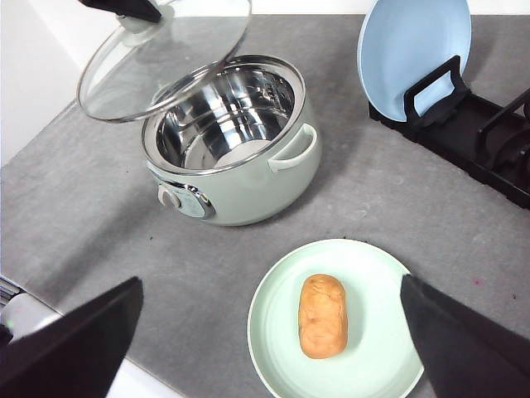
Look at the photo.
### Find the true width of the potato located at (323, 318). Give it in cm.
5.1

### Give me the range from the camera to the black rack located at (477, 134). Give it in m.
0.459

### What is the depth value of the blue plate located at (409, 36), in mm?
536

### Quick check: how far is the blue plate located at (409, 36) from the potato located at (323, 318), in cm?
40.9

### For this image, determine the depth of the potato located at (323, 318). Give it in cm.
39.2

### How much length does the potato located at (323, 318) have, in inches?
3.4

